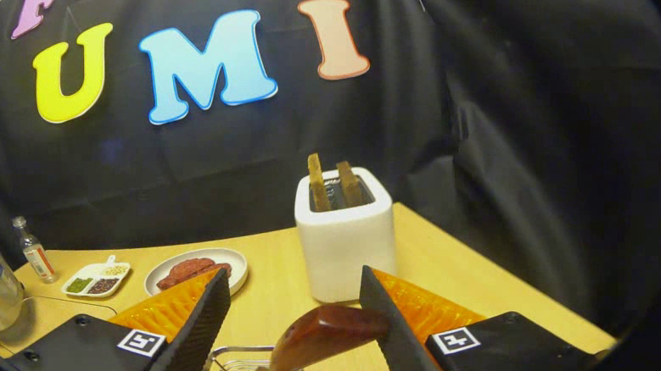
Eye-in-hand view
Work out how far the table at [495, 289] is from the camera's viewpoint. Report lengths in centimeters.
It's roughly 30.5 cm from the lens.
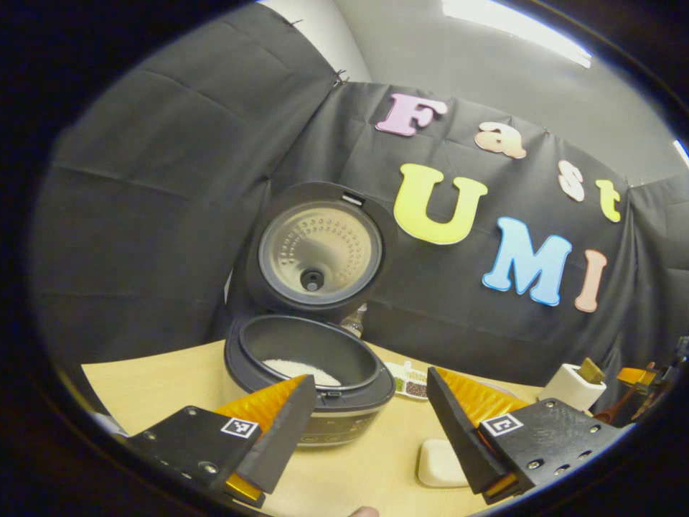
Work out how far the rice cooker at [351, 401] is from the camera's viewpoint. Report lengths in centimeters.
It's roughly 22.2 cm from the lens.
